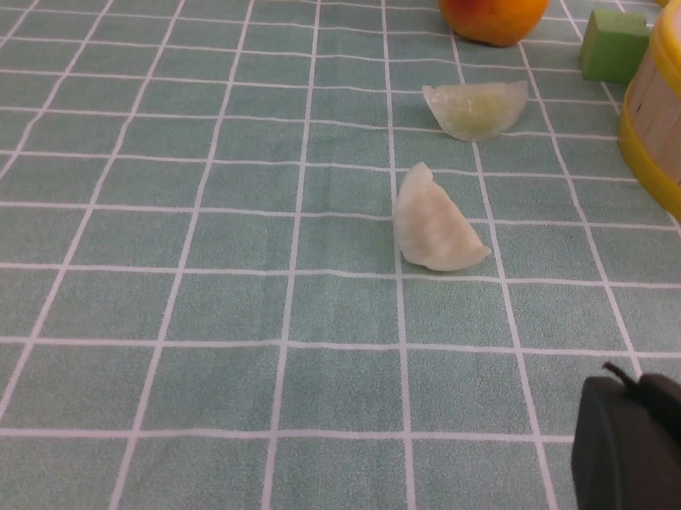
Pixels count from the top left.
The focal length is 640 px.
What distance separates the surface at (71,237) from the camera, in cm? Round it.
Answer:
30 centimeters
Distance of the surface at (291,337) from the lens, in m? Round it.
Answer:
0.26 meters
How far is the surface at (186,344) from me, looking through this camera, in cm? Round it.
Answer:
26 centimeters
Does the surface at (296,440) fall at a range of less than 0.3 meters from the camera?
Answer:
Yes
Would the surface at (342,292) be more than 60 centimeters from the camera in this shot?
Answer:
No
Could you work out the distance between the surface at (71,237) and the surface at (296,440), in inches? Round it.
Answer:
6 inches
